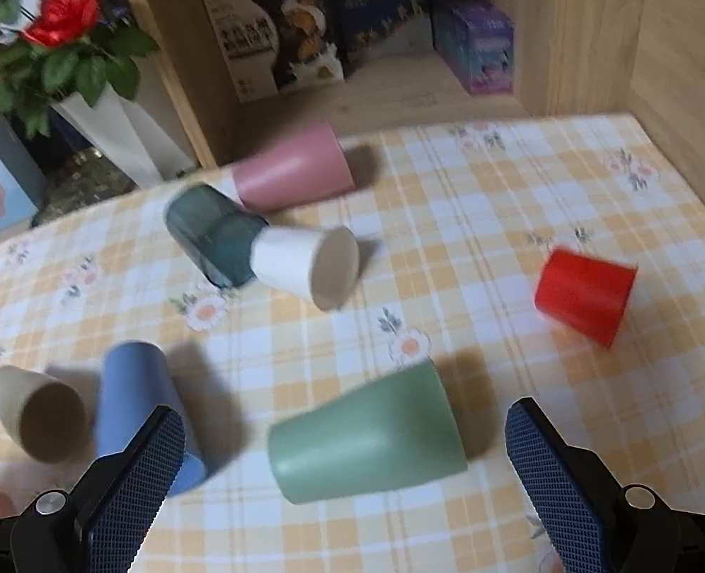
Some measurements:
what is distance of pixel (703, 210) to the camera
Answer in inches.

13.9 in

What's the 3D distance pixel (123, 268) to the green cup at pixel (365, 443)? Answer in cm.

33.7 cm

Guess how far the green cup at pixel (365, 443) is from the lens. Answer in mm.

217 mm

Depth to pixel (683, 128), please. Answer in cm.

36.2 cm

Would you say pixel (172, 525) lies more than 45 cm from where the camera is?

No

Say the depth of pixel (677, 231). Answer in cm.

34.2 cm

